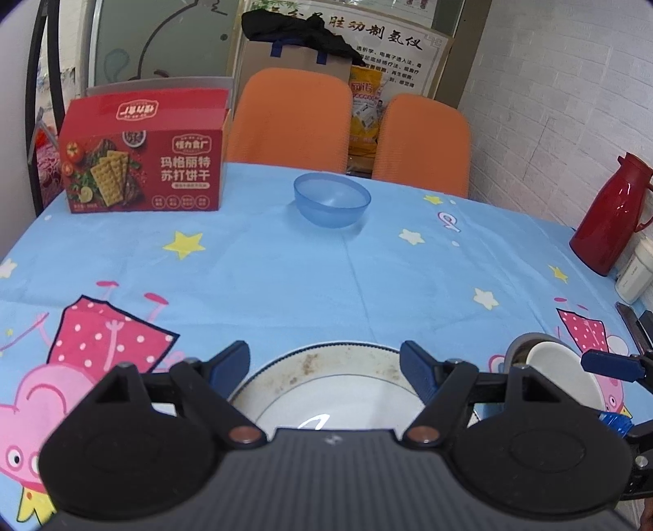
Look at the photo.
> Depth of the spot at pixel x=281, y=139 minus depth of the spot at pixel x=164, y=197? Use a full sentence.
The additional distance from the camera to the spot at pixel x=281, y=139, beyond the spot at pixel x=164, y=197, is 508 mm.
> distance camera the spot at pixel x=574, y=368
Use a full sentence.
The spot at pixel x=574, y=368 lies at roughly 229 mm from the camera.
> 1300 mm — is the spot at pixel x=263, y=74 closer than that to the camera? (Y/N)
Y
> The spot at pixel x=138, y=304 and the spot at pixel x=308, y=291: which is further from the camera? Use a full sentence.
Between the spot at pixel x=138, y=304 and the spot at pixel x=308, y=291, the one lying at greater depth is the spot at pixel x=308, y=291.
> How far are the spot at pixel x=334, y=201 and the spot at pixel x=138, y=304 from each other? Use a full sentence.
A straight line from the spot at pixel x=334, y=201 to the spot at pixel x=138, y=304 would be 294 mm long.
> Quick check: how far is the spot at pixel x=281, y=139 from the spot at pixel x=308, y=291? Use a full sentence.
Measured in 3D, the distance from the spot at pixel x=281, y=139 to the spot at pixel x=308, y=291 is 694 mm.
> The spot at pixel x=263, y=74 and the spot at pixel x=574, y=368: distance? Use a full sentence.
The direct distance between the spot at pixel x=263, y=74 and the spot at pixel x=574, y=368 works out to 981 mm.
